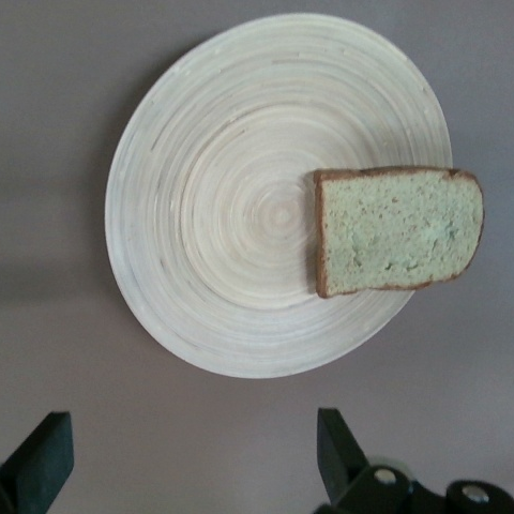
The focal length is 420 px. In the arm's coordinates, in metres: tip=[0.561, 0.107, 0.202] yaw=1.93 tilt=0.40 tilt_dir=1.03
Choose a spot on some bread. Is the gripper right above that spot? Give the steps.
Bread: at (402, 227)
Going straight down, the gripper lands at: (150, 255)
Offset right in the image ≈ 0.216 m
Offset up in the image ≈ 0.006 m
Image right, in the arm's axes = (cos(yaw), sin(yaw)) = (cos(1.93), sin(1.93)) = (-0.352, 0.936)
Image up, in the arm's axes = (-sin(yaw), cos(yaw)) = (-0.936, -0.352)
Move = offset right · image right + offset up · image up = 0.216 · (-0.352, 0.936) + 0.006 · (-0.936, -0.352) = (-0.082, 0.200) m
Goal = tip + move = (0.561, 0.107) + (-0.082, 0.200) = (0.479, 0.307) m
Length of the move = √((-0.082)² + 0.200²) = 0.216 m
Lined up (within 0.02 m)? 0.216 ≥ 0.02, so no
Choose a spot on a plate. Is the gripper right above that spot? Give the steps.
Plate: at (285, 96)
Going straight down, the gripper lands at: (150, 255)
Offset right in the image ≈ 0.114 m
Offset up in the image ≈ 0.114 m
Image right, in the arm's axes = (cos(yaw), sin(yaw)) = (cos(1.93), sin(1.93)) = (-0.352, 0.936)
Image up, in the arm's axes = (-sin(yaw), cos(yaw)) = (-0.936, -0.352)
Move = offset right · image right + offset up · image up = 0.114 · (-0.352, 0.936) + 0.114 · (-0.936, -0.352) = (-0.147, 0.067) m
Goal = tip + move = (0.561, 0.107) + (-0.147, 0.067) = (0.414, 0.174) m
Length of the move = √((-0.147)² + 0.067²) = 0.162 m
Lined up (within 0.02 m)? 0.162 ≥ 0.02, so no
